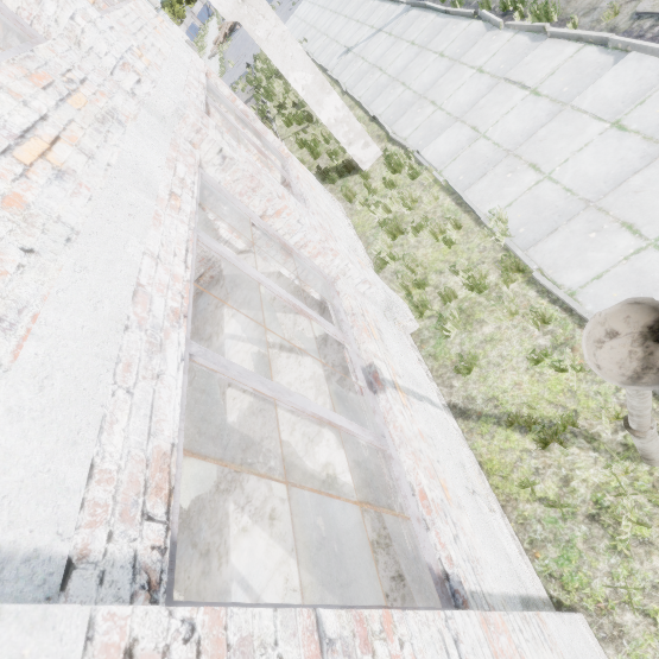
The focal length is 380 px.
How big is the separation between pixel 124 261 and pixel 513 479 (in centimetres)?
450

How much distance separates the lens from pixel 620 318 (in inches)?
58.4

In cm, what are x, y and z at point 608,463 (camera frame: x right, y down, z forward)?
(254, 123, 356)

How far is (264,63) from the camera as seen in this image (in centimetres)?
2355

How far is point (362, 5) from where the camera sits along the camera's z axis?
16092 mm

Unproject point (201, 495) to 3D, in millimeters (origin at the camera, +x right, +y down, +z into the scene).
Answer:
(-2097, 2713, 6025)

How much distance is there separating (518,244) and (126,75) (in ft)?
17.4

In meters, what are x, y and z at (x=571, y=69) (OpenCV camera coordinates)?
(4.09, -4.40, 6.76)

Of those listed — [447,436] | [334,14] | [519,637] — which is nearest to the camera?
[519,637]

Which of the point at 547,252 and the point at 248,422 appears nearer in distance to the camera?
the point at 547,252

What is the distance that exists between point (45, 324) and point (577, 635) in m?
4.25

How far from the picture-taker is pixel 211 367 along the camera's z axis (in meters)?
2.15

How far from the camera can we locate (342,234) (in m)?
7.23

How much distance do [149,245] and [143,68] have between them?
233 cm

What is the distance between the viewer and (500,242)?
5.77 m

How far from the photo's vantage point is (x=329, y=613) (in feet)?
4.21

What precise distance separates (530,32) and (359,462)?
9.07 m

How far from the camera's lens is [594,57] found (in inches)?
258

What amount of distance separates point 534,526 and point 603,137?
5421mm

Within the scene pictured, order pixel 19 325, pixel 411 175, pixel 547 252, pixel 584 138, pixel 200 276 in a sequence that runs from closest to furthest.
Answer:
pixel 19 325 < pixel 547 252 < pixel 584 138 < pixel 411 175 < pixel 200 276

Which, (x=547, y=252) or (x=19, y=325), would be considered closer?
(x=19, y=325)

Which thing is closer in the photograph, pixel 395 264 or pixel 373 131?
pixel 395 264

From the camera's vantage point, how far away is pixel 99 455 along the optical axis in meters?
1.20
